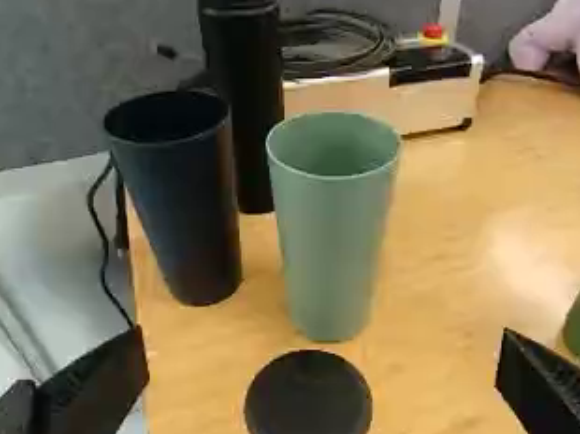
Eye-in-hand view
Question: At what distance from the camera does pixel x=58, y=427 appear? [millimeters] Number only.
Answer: 127

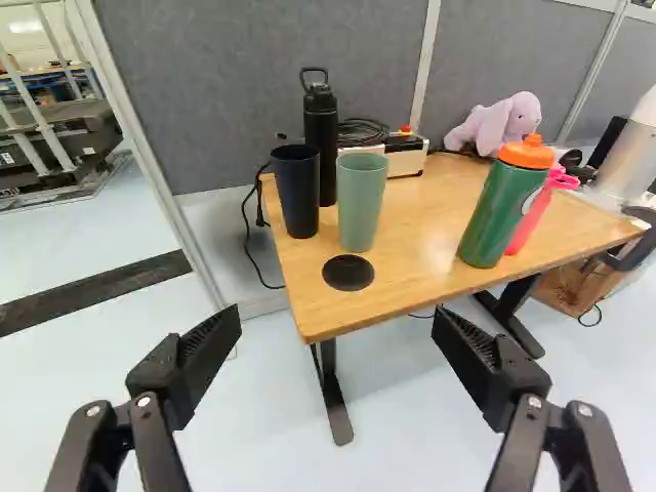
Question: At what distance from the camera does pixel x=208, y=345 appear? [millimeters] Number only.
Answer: 139

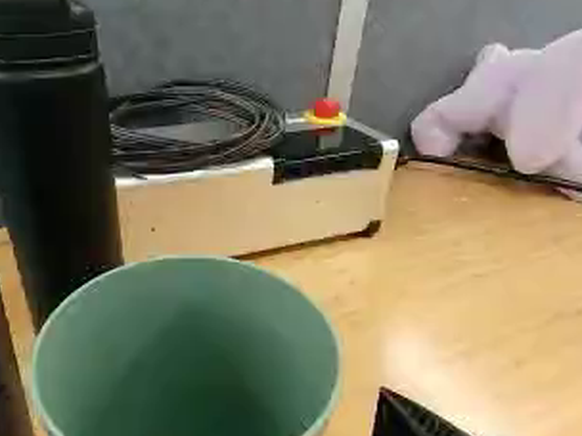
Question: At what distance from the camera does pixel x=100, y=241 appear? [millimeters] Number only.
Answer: 279

